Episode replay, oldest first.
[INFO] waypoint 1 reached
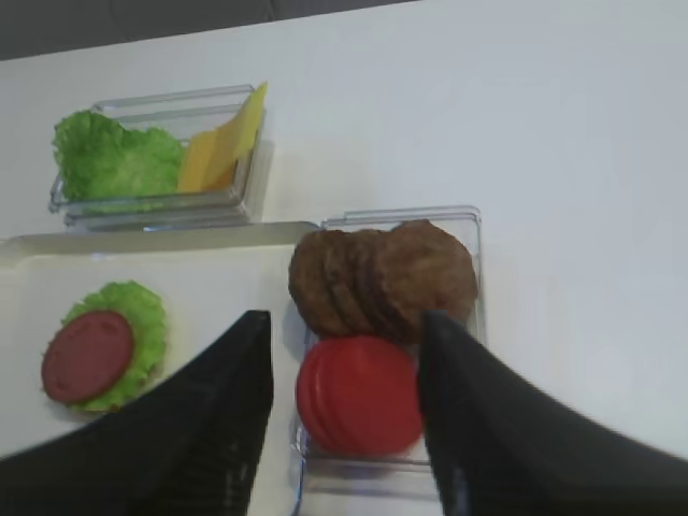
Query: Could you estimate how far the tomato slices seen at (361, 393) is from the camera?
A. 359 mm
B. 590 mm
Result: A
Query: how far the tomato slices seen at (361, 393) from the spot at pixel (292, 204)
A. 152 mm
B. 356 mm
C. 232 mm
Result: C
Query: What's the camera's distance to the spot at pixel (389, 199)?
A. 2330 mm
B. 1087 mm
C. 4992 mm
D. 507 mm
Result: D
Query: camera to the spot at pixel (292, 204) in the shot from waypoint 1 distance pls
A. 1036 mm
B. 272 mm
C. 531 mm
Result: C
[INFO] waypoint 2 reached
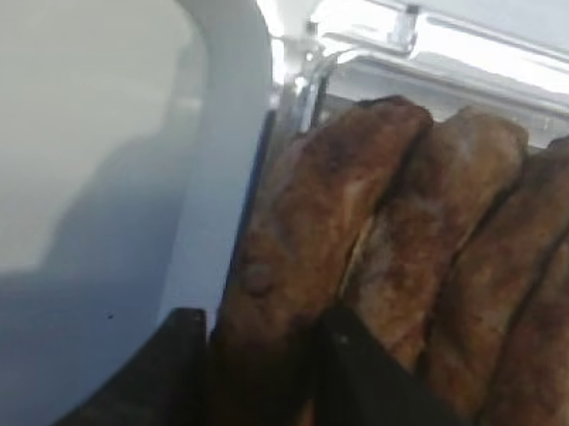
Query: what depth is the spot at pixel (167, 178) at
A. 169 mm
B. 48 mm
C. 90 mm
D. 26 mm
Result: A
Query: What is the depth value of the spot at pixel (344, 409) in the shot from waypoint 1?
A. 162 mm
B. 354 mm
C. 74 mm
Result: B
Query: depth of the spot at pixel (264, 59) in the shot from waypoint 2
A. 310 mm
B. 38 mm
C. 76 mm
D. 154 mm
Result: D
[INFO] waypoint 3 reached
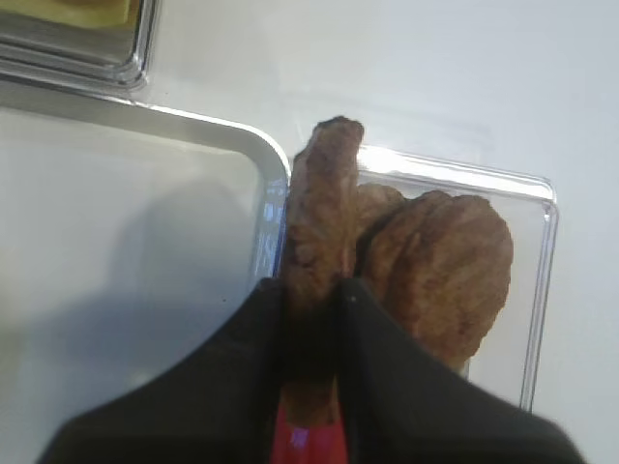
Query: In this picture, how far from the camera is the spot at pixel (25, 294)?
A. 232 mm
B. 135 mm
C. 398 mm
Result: A
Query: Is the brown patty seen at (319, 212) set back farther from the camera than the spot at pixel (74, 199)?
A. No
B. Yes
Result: A
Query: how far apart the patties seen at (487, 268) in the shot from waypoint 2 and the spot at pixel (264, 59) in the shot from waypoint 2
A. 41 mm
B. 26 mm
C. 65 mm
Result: C
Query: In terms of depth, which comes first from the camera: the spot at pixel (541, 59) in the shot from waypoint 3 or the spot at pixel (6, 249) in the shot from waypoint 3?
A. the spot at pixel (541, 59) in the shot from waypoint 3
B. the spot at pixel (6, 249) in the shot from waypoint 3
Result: B
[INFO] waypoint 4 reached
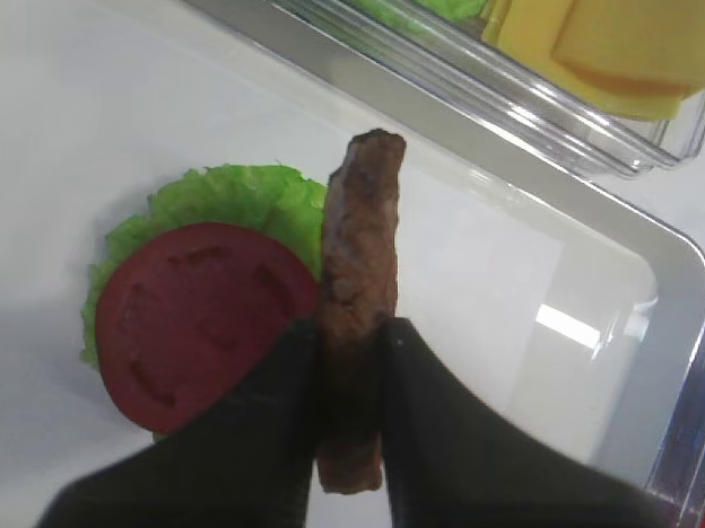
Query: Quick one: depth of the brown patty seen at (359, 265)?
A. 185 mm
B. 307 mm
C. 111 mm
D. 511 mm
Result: C
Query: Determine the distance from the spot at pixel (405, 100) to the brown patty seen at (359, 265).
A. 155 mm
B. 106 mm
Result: A
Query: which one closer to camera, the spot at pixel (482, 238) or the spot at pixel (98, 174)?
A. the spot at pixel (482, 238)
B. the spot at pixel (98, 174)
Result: B
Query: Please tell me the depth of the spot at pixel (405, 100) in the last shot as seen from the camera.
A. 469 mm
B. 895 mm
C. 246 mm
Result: C
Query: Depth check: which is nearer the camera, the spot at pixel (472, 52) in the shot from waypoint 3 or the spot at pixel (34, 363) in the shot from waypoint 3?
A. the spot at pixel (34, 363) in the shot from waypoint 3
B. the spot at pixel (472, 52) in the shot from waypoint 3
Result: A
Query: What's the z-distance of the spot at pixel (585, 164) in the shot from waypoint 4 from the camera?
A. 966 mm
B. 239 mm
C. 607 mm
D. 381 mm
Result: B
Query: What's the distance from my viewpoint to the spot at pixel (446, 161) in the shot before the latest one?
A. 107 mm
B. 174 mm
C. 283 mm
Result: C
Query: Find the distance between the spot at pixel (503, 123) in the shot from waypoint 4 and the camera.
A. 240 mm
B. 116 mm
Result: A
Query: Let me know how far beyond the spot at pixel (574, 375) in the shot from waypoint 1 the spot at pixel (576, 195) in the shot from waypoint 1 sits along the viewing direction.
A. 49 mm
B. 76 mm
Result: B
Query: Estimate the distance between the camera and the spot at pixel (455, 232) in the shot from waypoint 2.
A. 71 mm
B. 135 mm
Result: B
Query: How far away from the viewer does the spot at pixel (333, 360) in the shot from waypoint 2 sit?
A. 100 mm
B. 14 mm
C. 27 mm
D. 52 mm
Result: A
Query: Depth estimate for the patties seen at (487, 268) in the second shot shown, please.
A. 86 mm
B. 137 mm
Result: B
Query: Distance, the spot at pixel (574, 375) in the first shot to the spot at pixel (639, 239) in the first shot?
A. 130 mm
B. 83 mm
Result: A
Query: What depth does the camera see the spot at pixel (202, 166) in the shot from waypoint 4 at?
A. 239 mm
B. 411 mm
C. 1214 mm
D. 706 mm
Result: A
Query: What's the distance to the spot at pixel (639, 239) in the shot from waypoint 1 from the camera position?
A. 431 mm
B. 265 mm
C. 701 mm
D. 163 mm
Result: A
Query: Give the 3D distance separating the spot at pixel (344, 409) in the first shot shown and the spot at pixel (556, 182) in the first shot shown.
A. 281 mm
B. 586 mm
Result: A
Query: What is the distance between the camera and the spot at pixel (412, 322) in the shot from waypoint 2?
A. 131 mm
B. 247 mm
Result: A
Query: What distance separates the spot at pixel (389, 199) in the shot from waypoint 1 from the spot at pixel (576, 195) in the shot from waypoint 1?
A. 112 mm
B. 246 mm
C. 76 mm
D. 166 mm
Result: D
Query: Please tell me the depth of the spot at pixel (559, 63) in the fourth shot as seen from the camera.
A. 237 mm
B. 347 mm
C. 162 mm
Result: A
